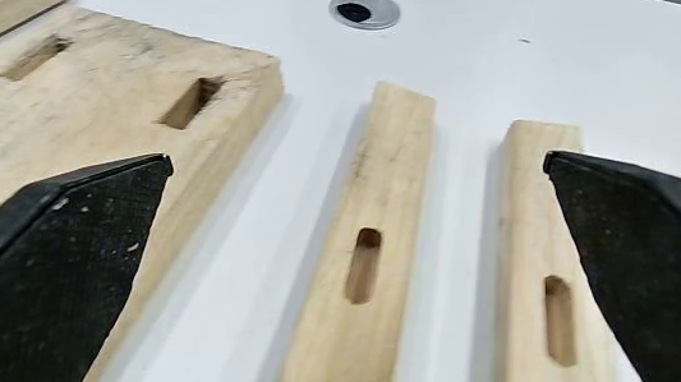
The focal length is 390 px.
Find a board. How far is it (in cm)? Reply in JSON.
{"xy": [336, 371], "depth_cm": 12.2}
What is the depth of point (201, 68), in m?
0.21
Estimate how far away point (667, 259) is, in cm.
5.9
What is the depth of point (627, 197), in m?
0.07
